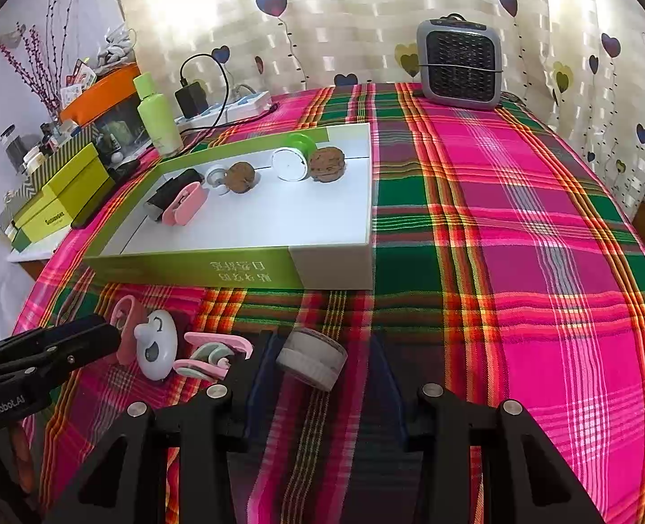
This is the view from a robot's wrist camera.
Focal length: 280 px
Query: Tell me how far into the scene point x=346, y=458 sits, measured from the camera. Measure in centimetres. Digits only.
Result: 9
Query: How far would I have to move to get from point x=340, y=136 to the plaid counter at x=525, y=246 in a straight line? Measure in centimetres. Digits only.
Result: 17
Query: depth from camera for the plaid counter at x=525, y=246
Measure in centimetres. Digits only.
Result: 14
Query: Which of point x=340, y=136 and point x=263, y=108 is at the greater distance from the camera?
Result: point x=263, y=108
